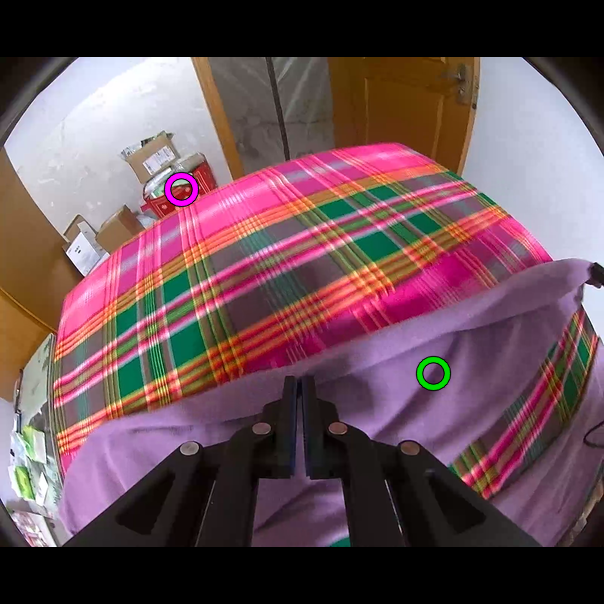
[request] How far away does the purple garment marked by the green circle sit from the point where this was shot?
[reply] 146mm.
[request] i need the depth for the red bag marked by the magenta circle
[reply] 697mm.
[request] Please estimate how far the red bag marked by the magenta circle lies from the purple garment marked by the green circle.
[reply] 949mm.
